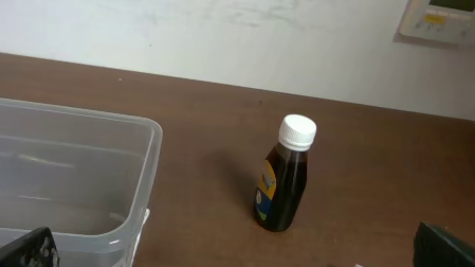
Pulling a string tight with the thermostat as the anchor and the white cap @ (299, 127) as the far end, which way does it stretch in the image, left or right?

left

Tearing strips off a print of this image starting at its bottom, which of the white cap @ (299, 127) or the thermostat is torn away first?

the white cap

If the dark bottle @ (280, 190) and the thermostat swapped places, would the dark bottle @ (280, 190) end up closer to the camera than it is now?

no

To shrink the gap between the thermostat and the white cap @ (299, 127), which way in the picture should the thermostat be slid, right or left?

left

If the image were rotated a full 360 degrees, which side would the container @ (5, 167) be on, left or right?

left

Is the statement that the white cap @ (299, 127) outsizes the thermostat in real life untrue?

yes

